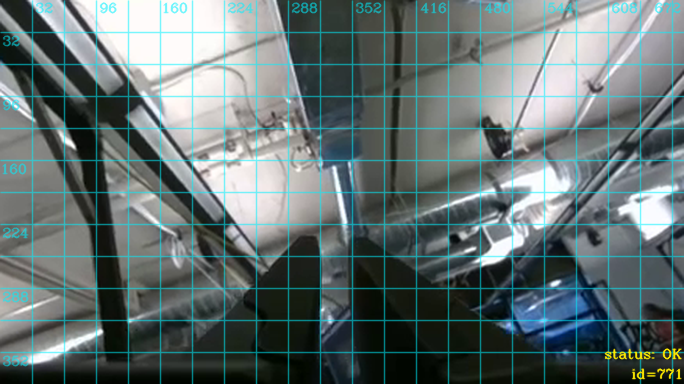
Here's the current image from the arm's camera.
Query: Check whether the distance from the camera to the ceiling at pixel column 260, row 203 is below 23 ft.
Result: Yes.
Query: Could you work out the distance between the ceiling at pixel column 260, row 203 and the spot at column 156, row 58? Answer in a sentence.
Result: The ceiling at pixel column 260, row 203 and the spot at column 156, row 58 are 4.8 ft apart.
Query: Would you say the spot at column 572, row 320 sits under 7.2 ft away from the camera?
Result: No.
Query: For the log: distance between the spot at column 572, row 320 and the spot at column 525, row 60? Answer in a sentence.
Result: Measured point to point, the spot at column 572, row 320 and the spot at column 525, row 60 are 8.4 ft apart.
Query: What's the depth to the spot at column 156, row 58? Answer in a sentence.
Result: The spot at column 156, row 58 sits 6.6 ft from the camera.
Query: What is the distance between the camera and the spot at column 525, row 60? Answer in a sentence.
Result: The range from the camera to the spot at column 525, row 60 is 9.3 ft.
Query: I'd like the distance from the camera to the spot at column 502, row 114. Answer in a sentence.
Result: The spot at column 502, row 114 has a depth from the camera of 10.6 ft.
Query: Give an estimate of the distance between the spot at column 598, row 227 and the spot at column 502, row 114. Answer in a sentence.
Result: Going straight from the spot at column 598, row 227 to the spot at column 502, row 114 covers 6.1 ft.
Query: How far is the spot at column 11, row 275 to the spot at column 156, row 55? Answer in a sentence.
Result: The distance separating the spot at column 11, row 275 and the spot at column 156, row 55 is roughly 6.6 ft.
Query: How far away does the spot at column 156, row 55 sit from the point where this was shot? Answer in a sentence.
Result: Seen from the camera, the spot at column 156, row 55 lies at a depth of 6.5 ft.
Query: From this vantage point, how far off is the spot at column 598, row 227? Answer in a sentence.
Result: In camera coordinates, the spot at column 598, row 227 has a depth of 14.7 ft.
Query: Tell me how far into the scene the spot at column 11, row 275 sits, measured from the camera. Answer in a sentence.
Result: The distance from the camera to the spot at column 11, row 275 is 10.0 ft.
